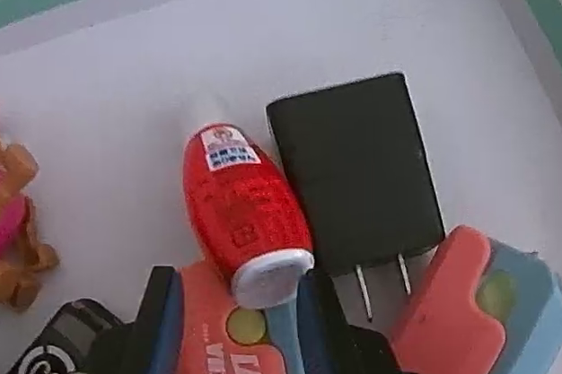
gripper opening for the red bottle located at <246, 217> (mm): 27
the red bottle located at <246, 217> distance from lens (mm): 132
